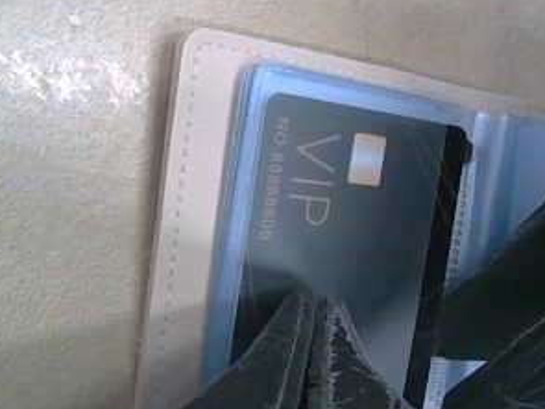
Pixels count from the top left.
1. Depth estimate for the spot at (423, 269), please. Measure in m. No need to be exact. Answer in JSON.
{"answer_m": 0.18}
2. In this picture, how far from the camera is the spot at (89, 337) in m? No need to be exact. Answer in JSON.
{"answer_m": 0.14}
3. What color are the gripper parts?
The gripper parts are black.
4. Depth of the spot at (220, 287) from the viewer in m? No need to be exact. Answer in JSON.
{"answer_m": 0.15}
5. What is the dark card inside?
A bluish clear plastic sleeve
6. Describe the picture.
A dark card sits in a bluish plastic sleeve of an open, pale stitched holder on a beige surface, with black gripper parts at the bottom and right edges.
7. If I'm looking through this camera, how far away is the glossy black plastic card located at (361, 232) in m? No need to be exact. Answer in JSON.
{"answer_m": 0.17}
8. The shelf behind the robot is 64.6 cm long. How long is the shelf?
The shelf is 64.6 cm long.
